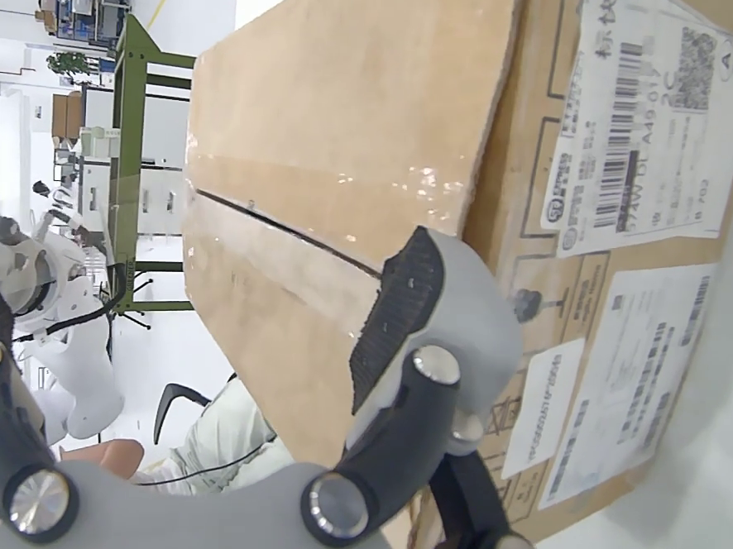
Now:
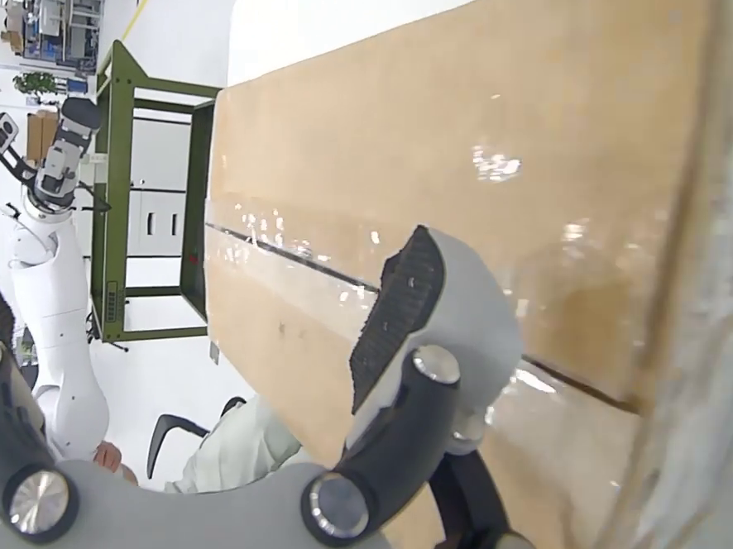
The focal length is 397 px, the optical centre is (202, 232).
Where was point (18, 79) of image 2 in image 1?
[51, 59]
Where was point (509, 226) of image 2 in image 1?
[399, 159]
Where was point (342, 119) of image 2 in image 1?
[285, 71]
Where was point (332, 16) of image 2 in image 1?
out of view
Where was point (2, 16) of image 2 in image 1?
out of view
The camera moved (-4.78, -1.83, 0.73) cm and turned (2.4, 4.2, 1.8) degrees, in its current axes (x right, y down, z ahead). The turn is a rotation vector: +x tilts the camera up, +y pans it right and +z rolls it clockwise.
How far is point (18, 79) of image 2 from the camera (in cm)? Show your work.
In image 1: (51, 59)
Lens distortion: small
Corrected for the turn = (51, 59) rotated by (-2.4, -4.2, -1.8) degrees = (14, 79)
Parallax in x = 14 - 18 = -4 px, too small to triangulate
Estimated depth ≈ 561.8 cm
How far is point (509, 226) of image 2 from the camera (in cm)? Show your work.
In image 1: (399, 159)
Lens distortion: too large to triangulate
Estimated depth ≈ 12.6 cm
